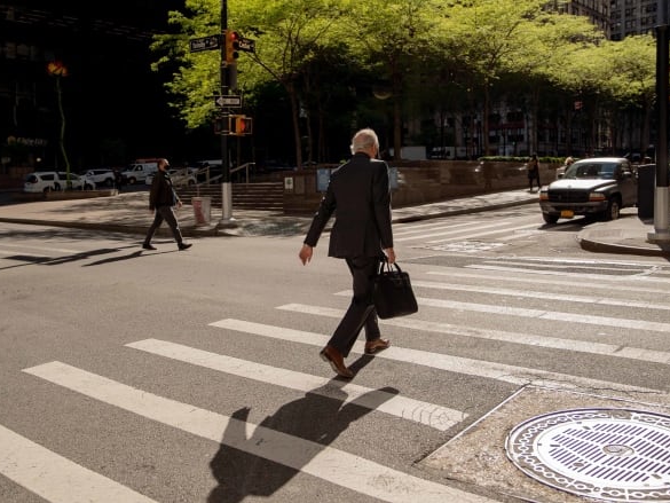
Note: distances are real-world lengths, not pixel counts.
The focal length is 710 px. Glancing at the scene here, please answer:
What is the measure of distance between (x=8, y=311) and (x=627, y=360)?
6908 mm

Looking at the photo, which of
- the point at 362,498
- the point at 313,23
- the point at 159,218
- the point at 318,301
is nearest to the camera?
the point at 362,498

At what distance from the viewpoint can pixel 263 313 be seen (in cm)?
787

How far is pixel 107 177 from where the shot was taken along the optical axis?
54357mm

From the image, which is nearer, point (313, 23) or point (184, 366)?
point (184, 366)

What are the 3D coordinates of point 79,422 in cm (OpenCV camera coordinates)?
(-163, 109, 460)

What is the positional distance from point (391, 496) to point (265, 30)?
26573mm

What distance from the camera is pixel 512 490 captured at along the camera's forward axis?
3.45 meters

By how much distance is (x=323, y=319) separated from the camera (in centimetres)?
749

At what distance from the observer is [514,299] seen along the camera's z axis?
8.31 m

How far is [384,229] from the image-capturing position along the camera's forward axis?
18.1 feet

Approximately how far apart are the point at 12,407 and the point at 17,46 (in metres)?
73.7

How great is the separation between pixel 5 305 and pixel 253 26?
21363 mm

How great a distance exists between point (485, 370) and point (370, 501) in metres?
2.26

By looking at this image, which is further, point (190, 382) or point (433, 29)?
point (433, 29)

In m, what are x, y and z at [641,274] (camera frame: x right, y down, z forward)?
(4.47, 0.33, 10.13)

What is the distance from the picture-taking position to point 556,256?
12995 millimetres

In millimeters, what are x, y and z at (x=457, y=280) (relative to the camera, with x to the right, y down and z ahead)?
(1749, 408, 10024)

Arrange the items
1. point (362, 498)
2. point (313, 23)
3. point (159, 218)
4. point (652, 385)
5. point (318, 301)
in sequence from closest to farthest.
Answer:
point (362, 498) < point (652, 385) < point (318, 301) < point (159, 218) < point (313, 23)

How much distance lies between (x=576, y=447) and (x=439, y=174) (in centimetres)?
2728

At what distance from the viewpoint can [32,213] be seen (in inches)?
1142

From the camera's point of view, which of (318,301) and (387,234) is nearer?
(387,234)

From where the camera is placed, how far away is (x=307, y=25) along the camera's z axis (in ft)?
93.0
